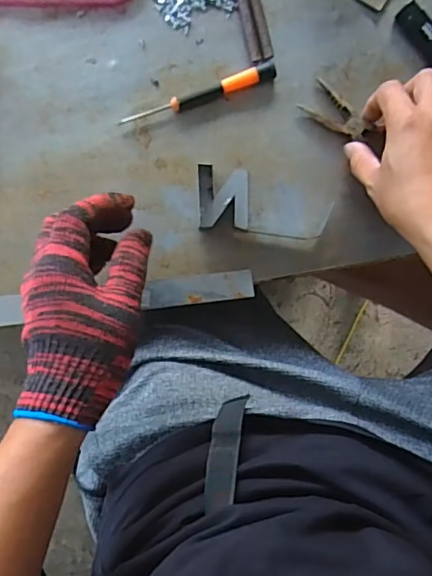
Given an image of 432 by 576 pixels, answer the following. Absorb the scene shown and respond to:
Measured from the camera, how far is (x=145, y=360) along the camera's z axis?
1.660 feet

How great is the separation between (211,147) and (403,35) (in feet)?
0.660

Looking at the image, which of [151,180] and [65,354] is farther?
[151,180]

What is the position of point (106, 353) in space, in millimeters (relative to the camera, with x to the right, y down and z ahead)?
(-70, 42, 347)

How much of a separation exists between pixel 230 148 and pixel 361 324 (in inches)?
35.07

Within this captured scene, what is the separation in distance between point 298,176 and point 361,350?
0.881 metres

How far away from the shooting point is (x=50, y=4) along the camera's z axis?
0.482m

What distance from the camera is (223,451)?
42.1cm

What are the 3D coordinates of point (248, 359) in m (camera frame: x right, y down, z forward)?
(0.030, 0.066, 0.494)

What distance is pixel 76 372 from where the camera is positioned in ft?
1.114

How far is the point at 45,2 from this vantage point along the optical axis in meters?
0.482

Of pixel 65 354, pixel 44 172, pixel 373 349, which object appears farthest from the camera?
pixel 373 349

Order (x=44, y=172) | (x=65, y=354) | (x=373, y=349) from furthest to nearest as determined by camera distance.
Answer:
(x=373, y=349), (x=44, y=172), (x=65, y=354)

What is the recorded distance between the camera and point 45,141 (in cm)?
48.6

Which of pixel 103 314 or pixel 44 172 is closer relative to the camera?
pixel 103 314

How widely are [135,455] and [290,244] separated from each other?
23.3 centimetres

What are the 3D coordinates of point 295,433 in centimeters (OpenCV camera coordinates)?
(6.7, 12.2, 44.0)

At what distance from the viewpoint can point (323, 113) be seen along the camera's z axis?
48.9cm

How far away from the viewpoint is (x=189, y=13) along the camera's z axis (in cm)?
48.7

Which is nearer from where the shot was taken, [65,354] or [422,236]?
[65,354]

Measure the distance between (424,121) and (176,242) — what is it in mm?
228

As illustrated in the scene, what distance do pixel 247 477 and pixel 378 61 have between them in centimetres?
38.3

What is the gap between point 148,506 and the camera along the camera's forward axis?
421 millimetres
